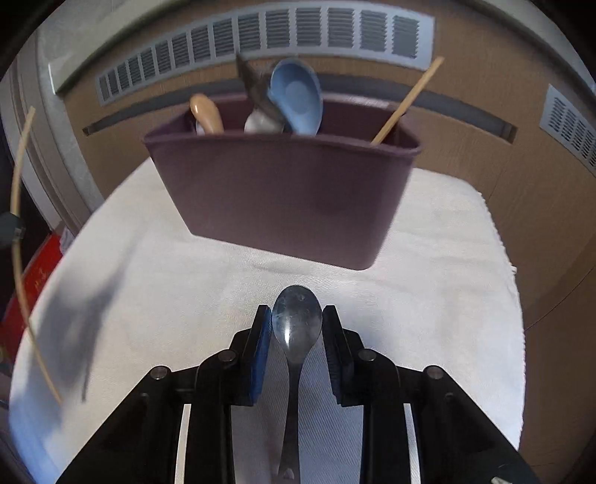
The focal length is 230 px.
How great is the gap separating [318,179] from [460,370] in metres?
0.147

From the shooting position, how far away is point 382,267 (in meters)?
0.165

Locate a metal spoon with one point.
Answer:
(297, 328)

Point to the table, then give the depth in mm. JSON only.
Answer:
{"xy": [447, 261], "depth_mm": 157}

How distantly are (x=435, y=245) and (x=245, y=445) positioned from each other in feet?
0.660

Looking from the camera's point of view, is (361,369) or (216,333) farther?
(216,333)

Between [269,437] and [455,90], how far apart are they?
15.45 inches

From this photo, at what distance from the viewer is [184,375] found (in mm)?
70

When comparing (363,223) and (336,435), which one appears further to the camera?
(363,223)

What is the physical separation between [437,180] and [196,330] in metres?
0.303

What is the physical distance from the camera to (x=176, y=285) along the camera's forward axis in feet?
0.530

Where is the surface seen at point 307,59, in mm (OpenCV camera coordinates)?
(14, -247, 216)

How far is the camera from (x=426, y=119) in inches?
9.19

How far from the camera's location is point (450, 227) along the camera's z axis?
0.597 feet

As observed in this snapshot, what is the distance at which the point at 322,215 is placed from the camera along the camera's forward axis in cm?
14.1

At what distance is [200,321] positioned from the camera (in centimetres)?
14.2

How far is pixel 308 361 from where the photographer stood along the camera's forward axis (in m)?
0.126

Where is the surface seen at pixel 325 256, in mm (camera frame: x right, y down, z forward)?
(21, 3, 167)

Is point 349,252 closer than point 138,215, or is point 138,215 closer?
point 349,252
